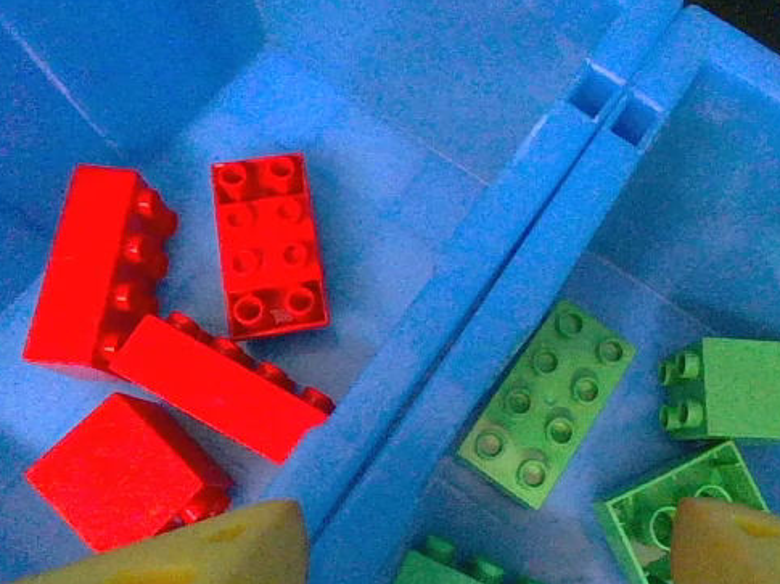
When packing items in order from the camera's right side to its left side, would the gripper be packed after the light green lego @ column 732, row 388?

Yes.

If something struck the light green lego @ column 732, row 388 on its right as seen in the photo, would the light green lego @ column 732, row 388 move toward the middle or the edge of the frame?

The middle.

